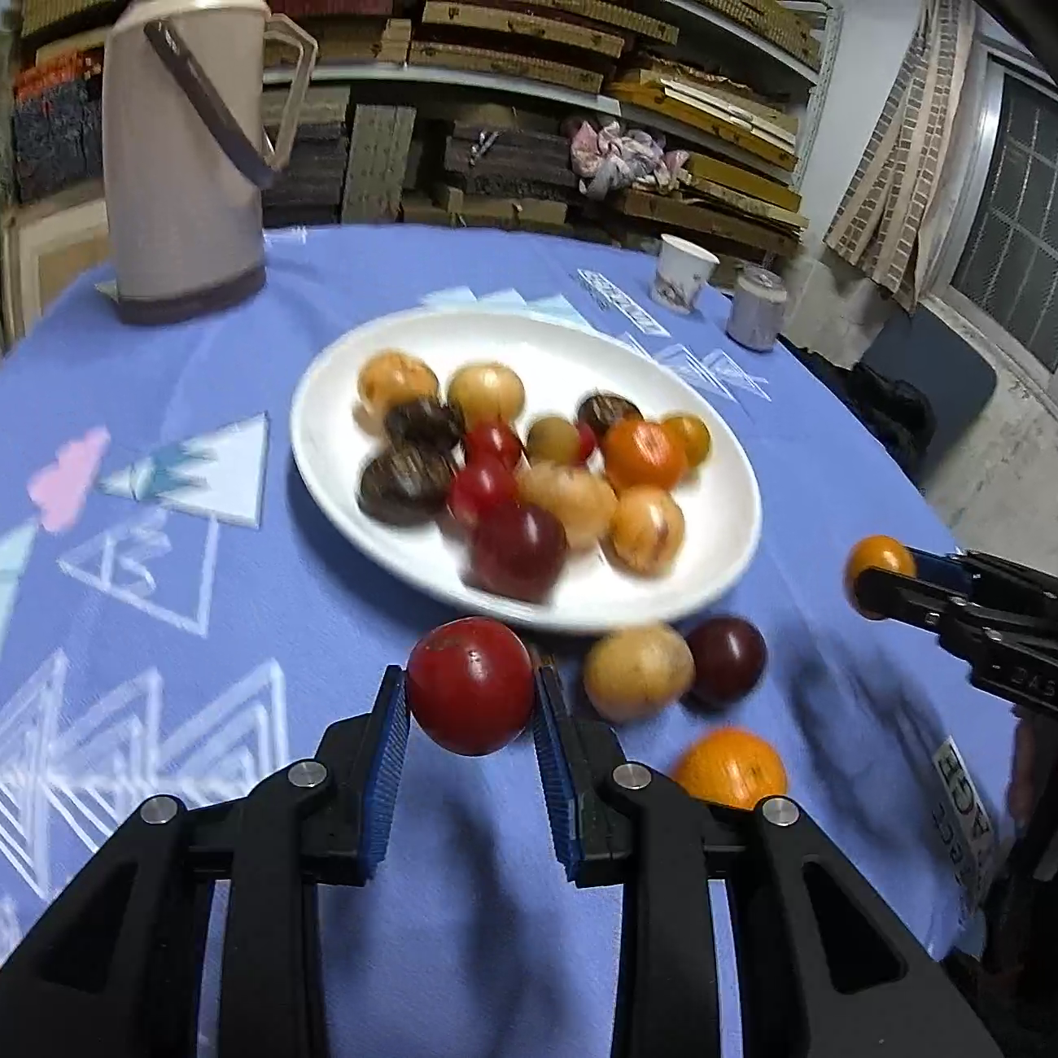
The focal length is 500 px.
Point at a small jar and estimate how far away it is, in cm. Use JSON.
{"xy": [755, 321], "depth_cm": 46.1}
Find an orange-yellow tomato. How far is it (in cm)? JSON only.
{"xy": [877, 553], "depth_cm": 16.2}
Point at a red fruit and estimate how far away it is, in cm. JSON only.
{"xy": [470, 670], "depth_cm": 11.0}
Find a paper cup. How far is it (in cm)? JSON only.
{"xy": [683, 269], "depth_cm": 47.2}
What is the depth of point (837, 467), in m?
0.354
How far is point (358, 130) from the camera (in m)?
0.938
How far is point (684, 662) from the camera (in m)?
0.164
